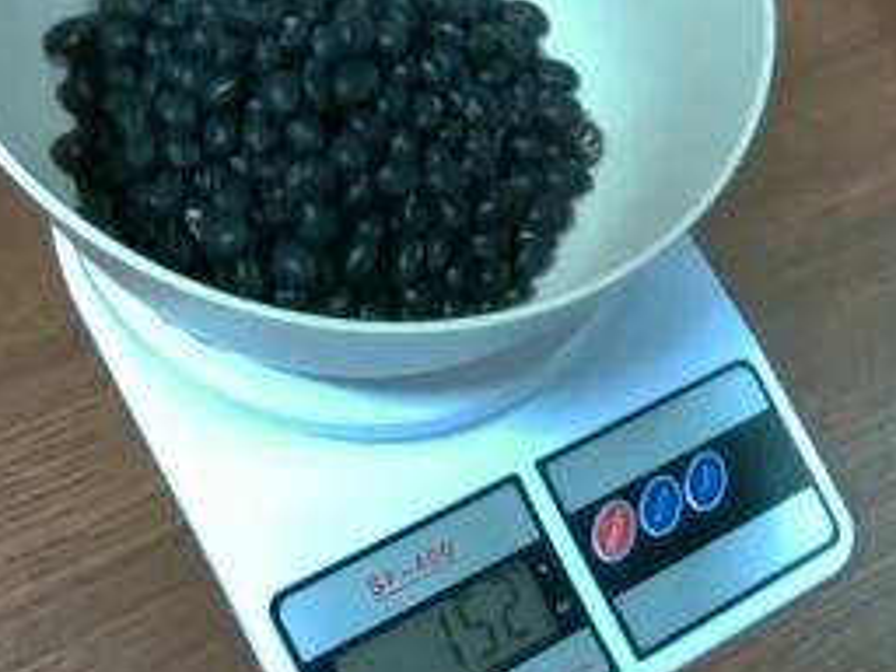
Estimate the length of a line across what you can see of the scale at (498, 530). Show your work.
Real span ≈ 14.9 cm
Opposite edges: (203, 549), (712, 278)
Span in the image = √((712 - 203)² + (549 - 278)²) = 577 px
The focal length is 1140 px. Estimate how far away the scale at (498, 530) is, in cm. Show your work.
Distance from the camera = focal length · real span / span in the image = 1140 · 14.9 / 577 = 29.4 cm
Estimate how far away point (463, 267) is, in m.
0.260
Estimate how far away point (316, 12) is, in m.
0.269
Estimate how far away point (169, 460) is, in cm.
26.1
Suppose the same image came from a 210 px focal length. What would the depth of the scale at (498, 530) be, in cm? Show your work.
Distance from the camera = focal length · real span / span in the image = 210 · 14.9 / 577 = 5.4 cm
